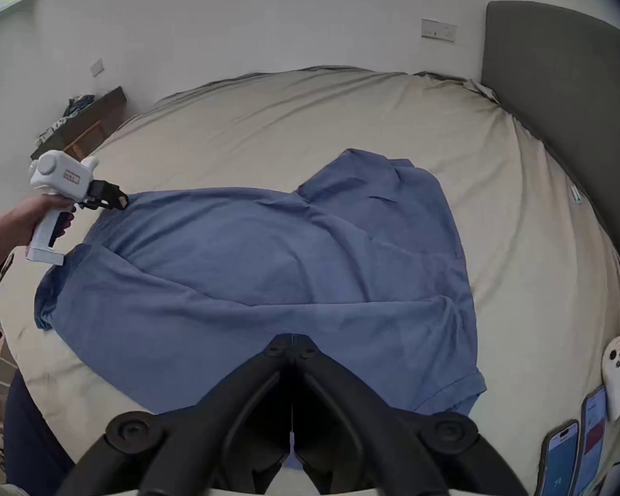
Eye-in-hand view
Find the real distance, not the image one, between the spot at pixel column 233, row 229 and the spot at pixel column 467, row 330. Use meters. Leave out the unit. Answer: 0.311
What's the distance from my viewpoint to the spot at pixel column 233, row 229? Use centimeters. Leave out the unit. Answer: 30.2
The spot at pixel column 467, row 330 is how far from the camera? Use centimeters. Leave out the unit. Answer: 19.3
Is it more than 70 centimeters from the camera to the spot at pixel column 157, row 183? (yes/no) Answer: no
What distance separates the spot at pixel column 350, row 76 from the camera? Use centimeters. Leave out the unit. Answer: 77.4
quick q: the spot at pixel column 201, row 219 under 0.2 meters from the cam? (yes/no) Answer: no
